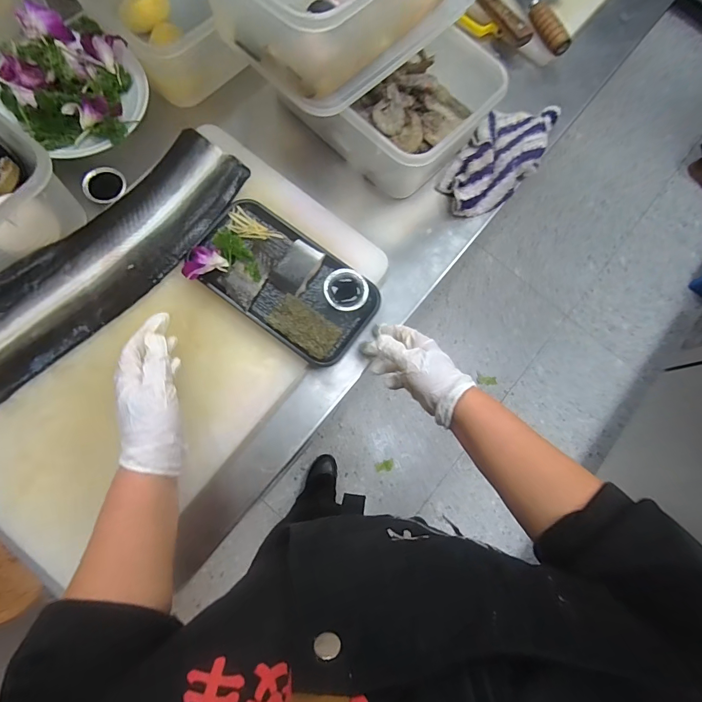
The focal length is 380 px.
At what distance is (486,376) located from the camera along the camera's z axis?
138.0 centimetres

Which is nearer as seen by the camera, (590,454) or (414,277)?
(414,277)

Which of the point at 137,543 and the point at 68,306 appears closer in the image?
the point at 137,543

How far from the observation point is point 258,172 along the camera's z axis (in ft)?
1.770

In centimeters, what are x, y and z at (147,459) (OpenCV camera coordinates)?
(-18.2, 9.7, 34.2)

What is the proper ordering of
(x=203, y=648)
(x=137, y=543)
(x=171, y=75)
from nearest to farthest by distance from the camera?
(x=203, y=648)
(x=137, y=543)
(x=171, y=75)

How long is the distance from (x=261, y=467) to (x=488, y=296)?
4.029 feet

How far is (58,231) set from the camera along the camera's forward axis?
1.638 ft

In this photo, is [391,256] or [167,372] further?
[391,256]

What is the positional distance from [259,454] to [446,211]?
0.438 m

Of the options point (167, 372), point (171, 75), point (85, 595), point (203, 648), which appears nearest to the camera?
point (203, 648)

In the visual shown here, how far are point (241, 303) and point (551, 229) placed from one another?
1506mm

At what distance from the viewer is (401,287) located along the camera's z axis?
1.782ft

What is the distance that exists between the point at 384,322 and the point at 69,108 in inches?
18.68

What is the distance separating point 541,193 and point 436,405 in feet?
4.967

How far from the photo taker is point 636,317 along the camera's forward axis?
1474 millimetres

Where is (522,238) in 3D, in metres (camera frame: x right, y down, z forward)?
(0.696, -0.457, 1.549)

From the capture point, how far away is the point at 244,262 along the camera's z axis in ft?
1.597

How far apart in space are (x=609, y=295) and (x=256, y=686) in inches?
67.88

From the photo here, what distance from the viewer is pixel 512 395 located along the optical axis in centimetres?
137.2

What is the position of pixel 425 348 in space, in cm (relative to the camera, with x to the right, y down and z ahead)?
(8.3, -0.3, 42.7)

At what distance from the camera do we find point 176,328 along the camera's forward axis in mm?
485

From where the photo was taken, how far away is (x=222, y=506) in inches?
20.45
